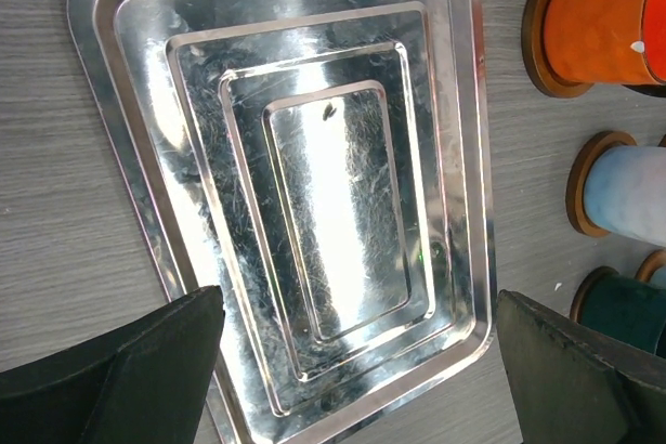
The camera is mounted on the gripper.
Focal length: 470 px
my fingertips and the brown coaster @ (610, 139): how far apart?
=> 16.1 inches
